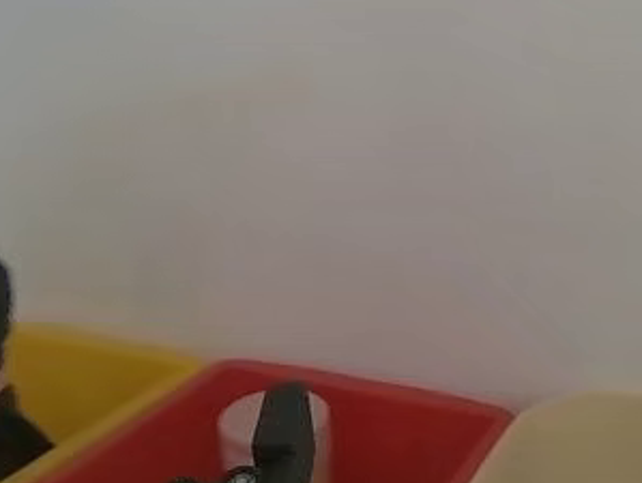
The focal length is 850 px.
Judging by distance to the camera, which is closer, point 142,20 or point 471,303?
point 471,303

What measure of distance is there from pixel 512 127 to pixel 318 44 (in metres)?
0.11

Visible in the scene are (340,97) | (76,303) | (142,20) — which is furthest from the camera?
(76,303)

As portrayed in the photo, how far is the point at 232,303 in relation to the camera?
51.0 centimetres

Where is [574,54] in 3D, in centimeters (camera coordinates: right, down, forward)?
(11.5, -8.5, 37.1)

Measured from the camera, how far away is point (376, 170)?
0.44 metres

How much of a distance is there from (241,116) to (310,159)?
45mm

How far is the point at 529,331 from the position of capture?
16.84 inches

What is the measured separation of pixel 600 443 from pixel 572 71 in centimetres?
18.5

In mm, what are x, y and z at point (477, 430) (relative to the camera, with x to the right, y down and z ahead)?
(78, 94, 415)

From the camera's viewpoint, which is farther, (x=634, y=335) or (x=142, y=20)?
(x=142, y=20)

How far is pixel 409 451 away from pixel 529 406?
68 millimetres

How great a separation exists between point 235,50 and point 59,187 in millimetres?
157

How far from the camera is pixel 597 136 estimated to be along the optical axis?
378 millimetres

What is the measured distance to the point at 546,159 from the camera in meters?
0.39

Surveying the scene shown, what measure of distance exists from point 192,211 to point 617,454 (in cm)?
27.0

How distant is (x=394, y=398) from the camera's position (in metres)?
0.44

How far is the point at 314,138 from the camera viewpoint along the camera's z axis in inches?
17.78

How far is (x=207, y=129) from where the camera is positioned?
1.577 feet

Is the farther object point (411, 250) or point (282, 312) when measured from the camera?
point (282, 312)

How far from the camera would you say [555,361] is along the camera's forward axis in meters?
0.43

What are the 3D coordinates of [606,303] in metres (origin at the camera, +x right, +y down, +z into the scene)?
(0.140, 0.031, 0.403)

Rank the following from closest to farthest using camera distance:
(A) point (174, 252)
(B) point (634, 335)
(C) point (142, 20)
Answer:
(B) point (634, 335) → (C) point (142, 20) → (A) point (174, 252)
